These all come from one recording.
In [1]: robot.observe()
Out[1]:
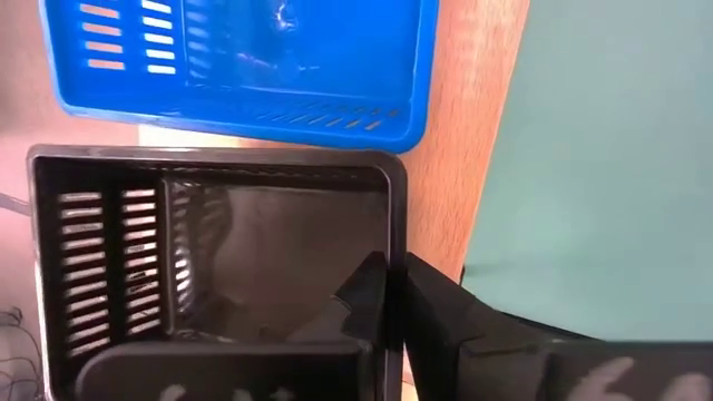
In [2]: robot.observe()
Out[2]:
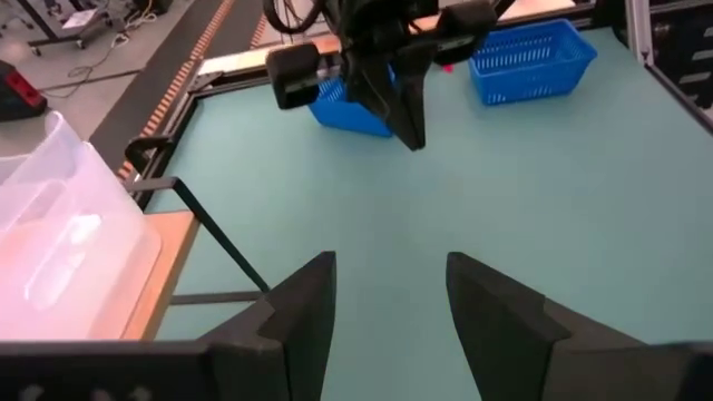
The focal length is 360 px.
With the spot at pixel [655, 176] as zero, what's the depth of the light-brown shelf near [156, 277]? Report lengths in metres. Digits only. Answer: -0.153
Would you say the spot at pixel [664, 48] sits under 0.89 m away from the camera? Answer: Yes
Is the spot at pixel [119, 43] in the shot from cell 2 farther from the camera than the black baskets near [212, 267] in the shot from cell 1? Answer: Yes
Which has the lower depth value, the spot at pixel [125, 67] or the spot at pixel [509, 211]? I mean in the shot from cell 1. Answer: spot at pixel [125, 67]
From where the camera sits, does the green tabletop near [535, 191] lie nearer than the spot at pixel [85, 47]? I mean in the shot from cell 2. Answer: Yes
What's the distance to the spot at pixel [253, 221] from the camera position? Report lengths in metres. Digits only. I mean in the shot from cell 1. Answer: 0.161
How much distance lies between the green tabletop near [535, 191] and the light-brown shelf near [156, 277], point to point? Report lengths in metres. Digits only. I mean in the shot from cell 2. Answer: 0.394
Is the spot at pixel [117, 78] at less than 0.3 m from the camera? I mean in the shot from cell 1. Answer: Yes
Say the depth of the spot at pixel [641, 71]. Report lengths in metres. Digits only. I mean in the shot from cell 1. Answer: 0.250
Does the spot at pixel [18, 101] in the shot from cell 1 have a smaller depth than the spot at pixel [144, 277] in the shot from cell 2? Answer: No
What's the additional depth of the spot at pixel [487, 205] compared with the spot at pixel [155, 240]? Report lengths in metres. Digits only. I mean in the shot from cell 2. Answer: 0.155
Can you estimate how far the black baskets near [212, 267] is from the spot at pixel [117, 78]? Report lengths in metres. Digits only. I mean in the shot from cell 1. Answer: 0.101
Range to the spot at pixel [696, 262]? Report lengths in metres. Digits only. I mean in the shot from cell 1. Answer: 0.265
